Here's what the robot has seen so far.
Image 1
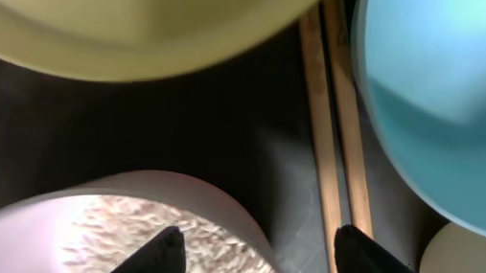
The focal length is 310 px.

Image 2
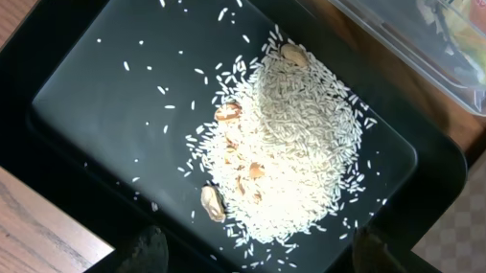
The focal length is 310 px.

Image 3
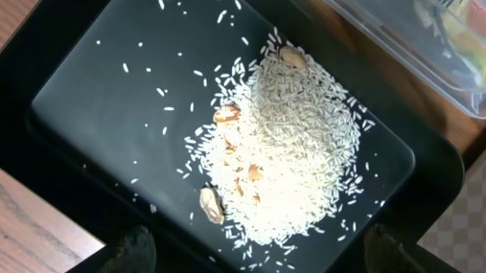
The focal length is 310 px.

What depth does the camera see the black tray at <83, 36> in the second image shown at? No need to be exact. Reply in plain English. Measured from the camera, the black tray at <83, 36> in the second image shown is 9 in away.
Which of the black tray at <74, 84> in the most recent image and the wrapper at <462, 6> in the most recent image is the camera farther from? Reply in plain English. Ranking the black tray at <74, 84> in the most recent image and the wrapper at <462, 6> in the most recent image by depth, the farther comes out as the black tray.
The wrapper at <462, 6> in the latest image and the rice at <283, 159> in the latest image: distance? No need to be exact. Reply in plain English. Going straight from the wrapper at <462, 6> in the latest image to the rice at <283, 159> in the latest image covers 5 in.
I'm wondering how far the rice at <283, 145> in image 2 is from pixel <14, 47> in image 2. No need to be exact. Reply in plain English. Measured point to point, pixel <14, 47> in image 2 and the rice at <283, 145> in image 2 are 7 in apart.
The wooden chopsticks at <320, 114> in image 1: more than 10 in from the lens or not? Nope.
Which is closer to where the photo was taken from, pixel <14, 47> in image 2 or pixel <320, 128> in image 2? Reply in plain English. Comparing pixel <14, 47> in image 2 and pixel <320, 128> in image 2, the smaller distance from the camera belongs to pixel <14, 47> in image 2.
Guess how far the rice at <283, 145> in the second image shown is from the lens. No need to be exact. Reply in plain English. From the lens, the rice at <283, 145> in the second image shown is about 9 in away.
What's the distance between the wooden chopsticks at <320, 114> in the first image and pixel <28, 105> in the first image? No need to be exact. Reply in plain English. Going straight from the wooden chopsticks at <320, 114> in the first image to pixel <28, 105> in the first image covers 5 in.
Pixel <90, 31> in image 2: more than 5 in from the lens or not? Yep.
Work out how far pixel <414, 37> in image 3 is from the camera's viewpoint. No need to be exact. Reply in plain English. The distance from the camera to pixel <414, 37> in image 3 is 8 in.
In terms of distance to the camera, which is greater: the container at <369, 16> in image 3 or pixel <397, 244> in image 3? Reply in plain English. Looking at the container at <369, 16> in image 3 and pixel <397, 244> in image 3, the one further back is the container at <369, 16> in image 3.
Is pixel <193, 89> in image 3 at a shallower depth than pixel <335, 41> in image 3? Nope.
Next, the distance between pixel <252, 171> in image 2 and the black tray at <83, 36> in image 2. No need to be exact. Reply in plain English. Going straight from pixel <252, 171> in image 2 to the black tray at <83, 36> in image 2 covers 6 in.
